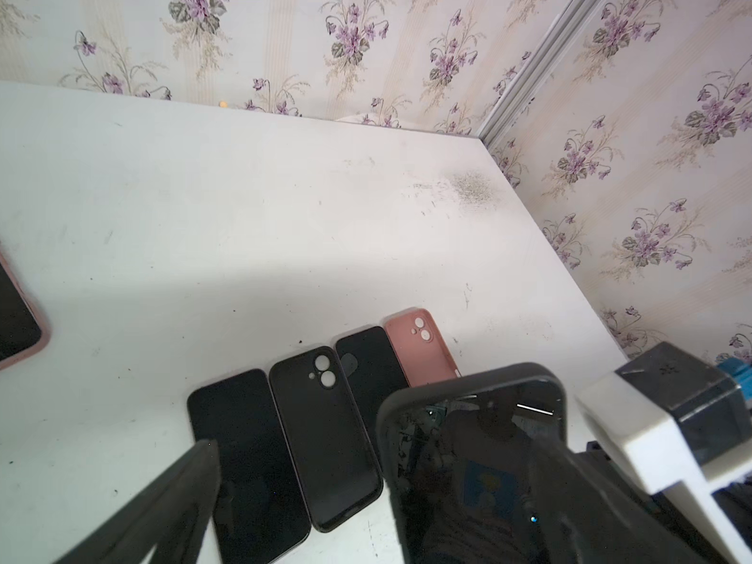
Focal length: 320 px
I can touch the bare black phone with my fingertips by moving 5 inches left, 7 inches down and 5 inches forward.
To center on the empty black case at pixel <322, 438>, the arm must translate left.
The camera sees the empty black case at pixel <322, 438> at a depth of 13 inches.
The lateral correction needed for the pink case at pixel <421, 348> is to the right.
